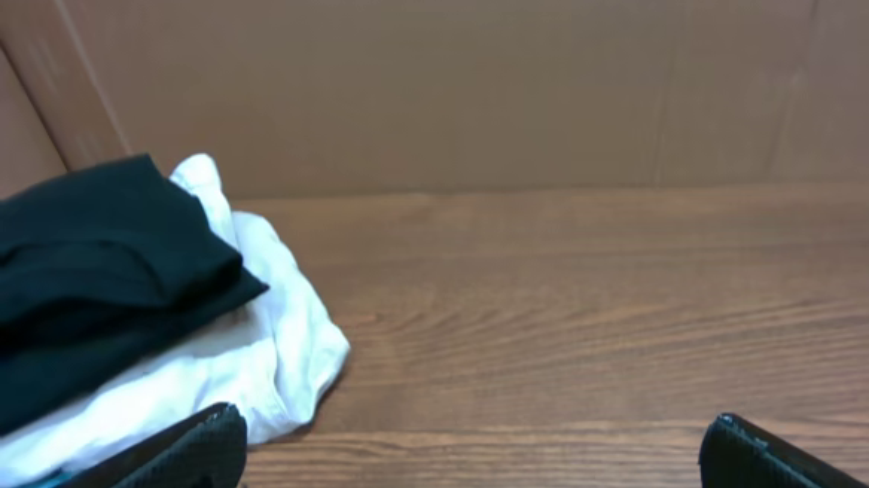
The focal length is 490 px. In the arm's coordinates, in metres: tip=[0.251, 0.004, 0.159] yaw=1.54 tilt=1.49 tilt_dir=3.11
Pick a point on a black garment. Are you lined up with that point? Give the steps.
Black garment: pixel (90, 289)
Going straight down, the gripper lands: below the image
Gap right in the image ≈ -0.195 m
Gap up in the image ≈ 0.134 m
Image right, in the arm's axes = (cos(yaw), sin(yaw)) = (cos(1.54), sin(1.54)) = (0.031, 1.000)
Image up, in the arm's axes = (-sin(yaw), cos(yaw)) = (-1.000, 0.031)
Move = gap right × image right + gap up × image up = -0.195 × (0.031, 1.000) + 0.134 × (-1.000, 0.031) = (-0.140, -0.191) m
New position = tip + move = (0.251, 0.004) + (-0.140, -0.191) = (0.111, -0.187) m
Length of the move = √((-0.140)² + (-0.191)²) = 0.237 m
Lined up (within 0.02 m)? 0.237 ≥ 0.02, so no
